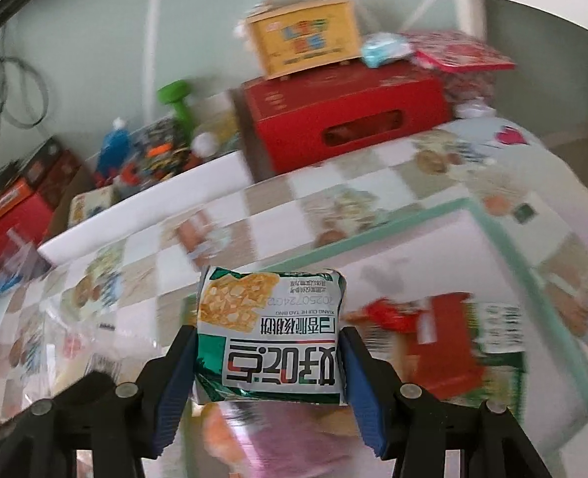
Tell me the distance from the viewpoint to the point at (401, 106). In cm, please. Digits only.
45.3
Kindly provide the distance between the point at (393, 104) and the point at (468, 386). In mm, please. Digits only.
437
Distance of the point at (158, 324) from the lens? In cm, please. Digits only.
29.0
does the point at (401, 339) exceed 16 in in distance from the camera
nope
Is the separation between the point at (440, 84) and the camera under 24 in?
yep
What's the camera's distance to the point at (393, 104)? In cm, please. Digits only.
45.1
